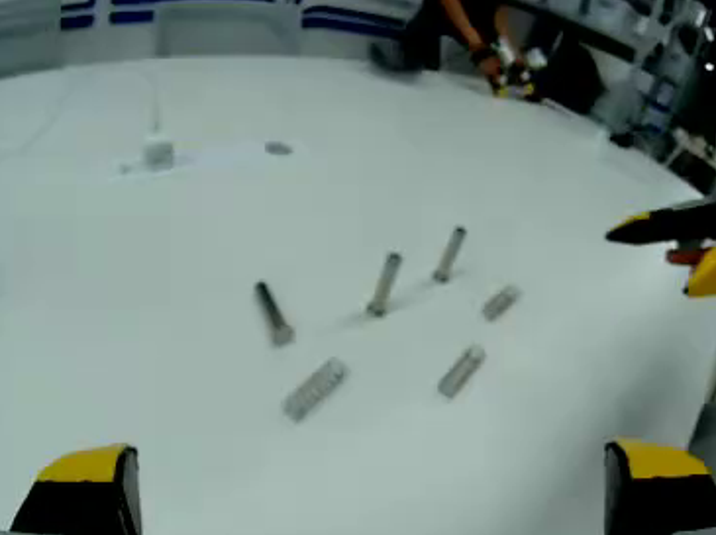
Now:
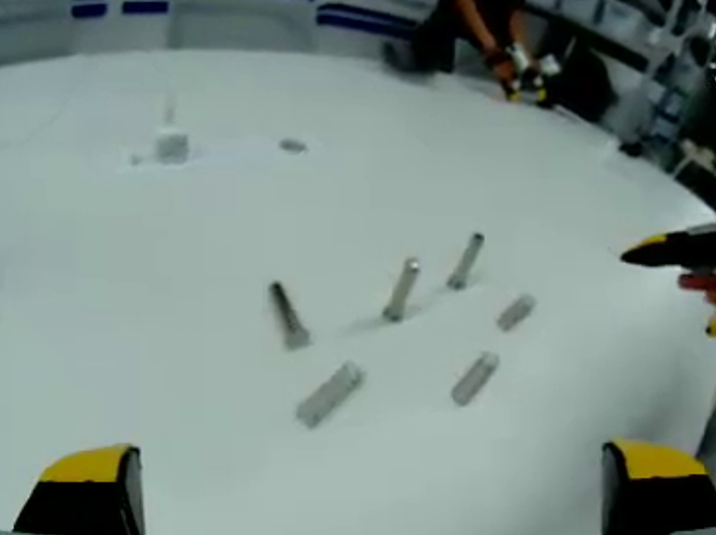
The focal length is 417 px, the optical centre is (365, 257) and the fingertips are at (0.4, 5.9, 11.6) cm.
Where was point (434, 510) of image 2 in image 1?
[423, 503]
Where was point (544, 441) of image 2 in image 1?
[534, 433]
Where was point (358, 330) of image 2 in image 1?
[342, 325]
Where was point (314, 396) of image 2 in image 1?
[300, 392]
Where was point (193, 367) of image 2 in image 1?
[182, 367]
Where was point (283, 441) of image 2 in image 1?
[272, 439]
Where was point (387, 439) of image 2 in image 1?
[373, 433]
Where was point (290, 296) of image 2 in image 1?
[276, 295]
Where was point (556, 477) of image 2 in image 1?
[550, 471]
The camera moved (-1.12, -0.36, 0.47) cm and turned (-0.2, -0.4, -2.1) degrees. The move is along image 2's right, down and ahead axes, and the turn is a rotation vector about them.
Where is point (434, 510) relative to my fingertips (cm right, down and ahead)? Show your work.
Same point in image 1: (423, 503)
Lens distortion: too large to triangulate
Depth by eye: about 21.6 cm
Right of the camera: about 4.1 cm
Down from the camera: about 15.3 cm
Offset = (right, down, depth) - fingertips = (4.1, 15.3, 21.6) - (0.4, 5.9, 11.6) = (3.7, 9.4, 10.0) cm
Between the fingers? no
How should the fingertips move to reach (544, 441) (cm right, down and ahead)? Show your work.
Same point in image 1: (534, 433)
Lens distortion: too large to triangulate
Depth by eye: about 27.3 cm
Right of the camera: about 13.5 cm
Down from the camera: about 14.0 cm
Offset = (right, down, depth) - fingertips = (13.5, 14.0, 27.3) - (0.4, 5.9, 11.6) = (13.1, 8.1, 15.7) cm
Between the fingers? no
